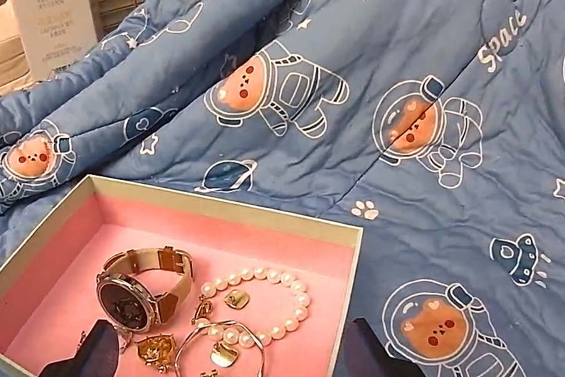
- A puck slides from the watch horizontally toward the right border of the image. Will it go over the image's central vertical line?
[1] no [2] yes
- 2
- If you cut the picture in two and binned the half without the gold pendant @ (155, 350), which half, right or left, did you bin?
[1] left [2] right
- 2
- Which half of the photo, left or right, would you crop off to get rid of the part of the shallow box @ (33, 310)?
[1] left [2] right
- 1
